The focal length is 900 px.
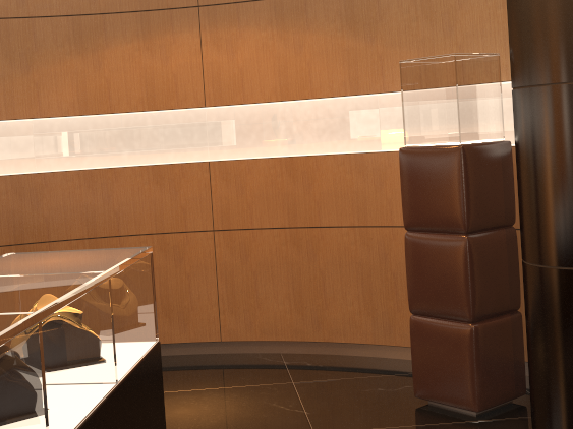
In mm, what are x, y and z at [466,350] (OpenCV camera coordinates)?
(978, 737, 5082)

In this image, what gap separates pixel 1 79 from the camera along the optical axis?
21.0 ft

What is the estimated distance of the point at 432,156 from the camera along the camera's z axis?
16.7 ft

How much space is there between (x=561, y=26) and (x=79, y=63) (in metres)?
3.69

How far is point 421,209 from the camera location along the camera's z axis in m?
5.19

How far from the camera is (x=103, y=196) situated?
6.66m

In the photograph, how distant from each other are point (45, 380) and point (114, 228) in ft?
14.6

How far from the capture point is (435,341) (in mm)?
5235

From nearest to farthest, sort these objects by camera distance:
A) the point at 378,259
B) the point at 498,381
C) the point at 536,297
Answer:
the point at 536,297, the point at 498,381, the point at 378,259

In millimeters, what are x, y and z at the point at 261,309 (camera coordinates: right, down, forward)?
(-191, 697, 6707)

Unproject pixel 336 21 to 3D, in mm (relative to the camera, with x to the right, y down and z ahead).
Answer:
(350, -1352, 6296)

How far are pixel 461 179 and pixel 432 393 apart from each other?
126 cm

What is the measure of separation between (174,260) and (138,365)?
3.53m

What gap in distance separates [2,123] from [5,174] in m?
0.37

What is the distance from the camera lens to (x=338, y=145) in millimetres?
6401

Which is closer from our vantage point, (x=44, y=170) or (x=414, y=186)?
(x=414, y=186)

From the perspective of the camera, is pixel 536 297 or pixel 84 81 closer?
pixel 536 297

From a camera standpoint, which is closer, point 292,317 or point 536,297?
point 536,297

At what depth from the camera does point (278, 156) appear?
6.56m

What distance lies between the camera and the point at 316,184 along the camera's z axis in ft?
21.3

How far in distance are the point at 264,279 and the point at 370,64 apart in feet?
5.72

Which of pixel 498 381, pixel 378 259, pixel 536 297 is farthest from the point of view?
pixel 378 259

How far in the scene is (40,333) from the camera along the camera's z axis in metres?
2.28
